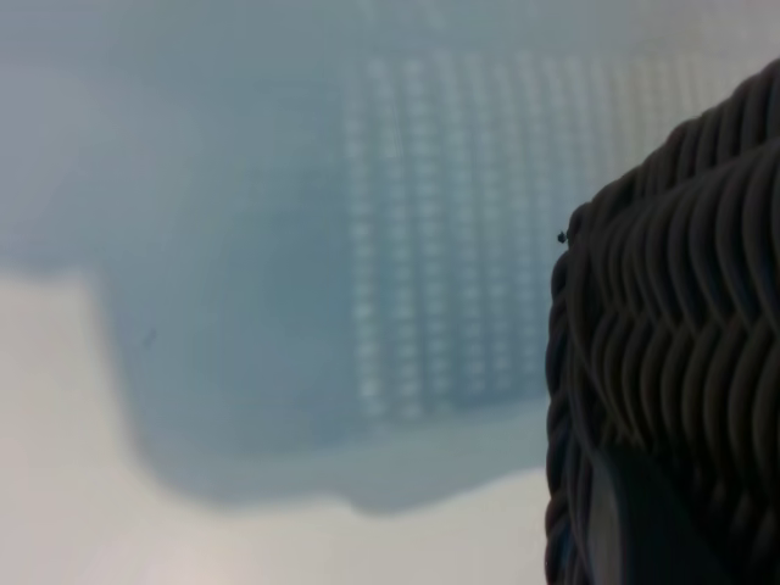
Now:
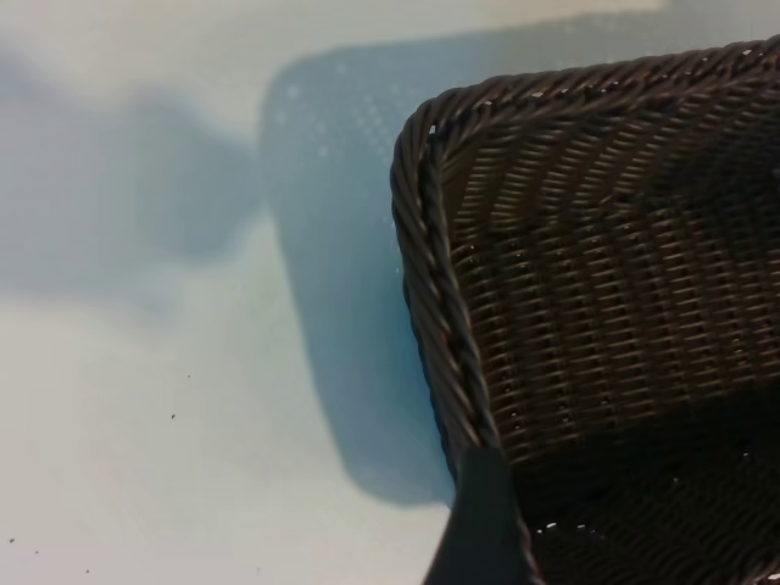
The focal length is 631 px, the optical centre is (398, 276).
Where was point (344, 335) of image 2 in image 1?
[450, 314]
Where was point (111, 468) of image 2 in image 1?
[86, 445]
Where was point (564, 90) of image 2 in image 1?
moved
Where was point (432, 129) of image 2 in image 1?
moved
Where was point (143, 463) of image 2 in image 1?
[137, 445]
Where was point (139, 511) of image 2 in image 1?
[116, 518]
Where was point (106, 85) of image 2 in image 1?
out of view
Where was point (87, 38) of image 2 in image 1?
out of view
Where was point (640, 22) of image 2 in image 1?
out of view
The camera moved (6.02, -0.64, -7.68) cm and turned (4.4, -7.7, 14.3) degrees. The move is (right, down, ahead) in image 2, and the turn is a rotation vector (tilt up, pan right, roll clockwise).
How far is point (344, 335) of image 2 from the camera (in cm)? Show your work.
Same point in image 1: (450, 314)
Lens distortion: small
With the camera's turn undone = (450, 314) rotated by (-4.4, 7.7, -14.3) degrees = (551, 339)
Shift in x = 551 - 344 = 207 px
Pixels from centre = 551 - 398 = 153 px
Depth = (focal length * move right - pixels from centre * move ahead) / shift = (631 * 6.02 - 153 * (-7.68)) / 207 = (3798.62 - (-1175.04)) / 207 = 4973.66 / 207 = 24.0 cm
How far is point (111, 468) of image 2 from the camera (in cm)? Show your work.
Same point in image 1: (86, 445)
Lens distortion: small
With the camera's turn undone = (86, 445) rotated by (-4.4, 7.7, -14.3) degrees = (233, 548)
Shift in x = 233 - 111 = 122 px
Pixels from centre = 233 - 398 = -165 px
Depth = (focal length * move right - pixels from centre * move ahead) / shift = (631 * 6.02 - (-165) * (-7.68)) / 122 = (3798.62 - 1267.2) / 122 = 2531.42 / 122 = 20.7 cm
